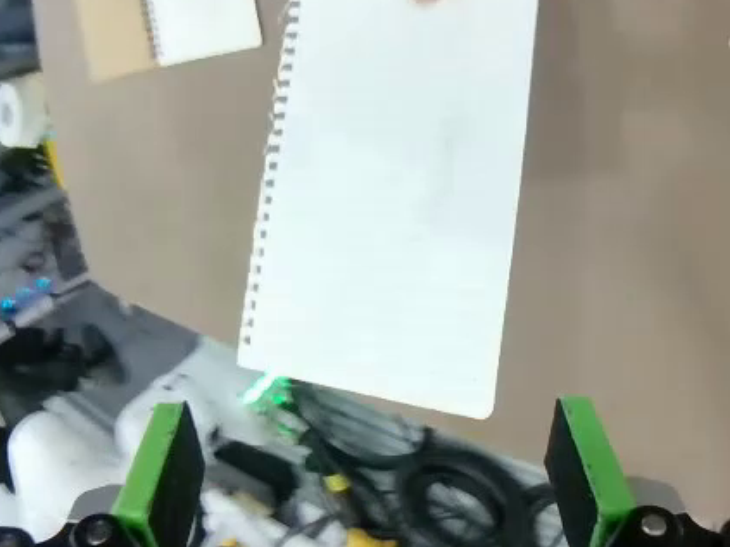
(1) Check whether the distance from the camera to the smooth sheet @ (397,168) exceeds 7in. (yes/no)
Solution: yes
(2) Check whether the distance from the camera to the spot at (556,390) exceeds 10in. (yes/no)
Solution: yes
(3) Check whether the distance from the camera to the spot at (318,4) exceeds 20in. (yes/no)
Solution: no
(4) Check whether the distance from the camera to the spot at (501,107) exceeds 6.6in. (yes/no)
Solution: yes
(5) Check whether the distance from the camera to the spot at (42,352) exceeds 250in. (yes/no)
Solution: no
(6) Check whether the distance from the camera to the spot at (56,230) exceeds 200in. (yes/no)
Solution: no
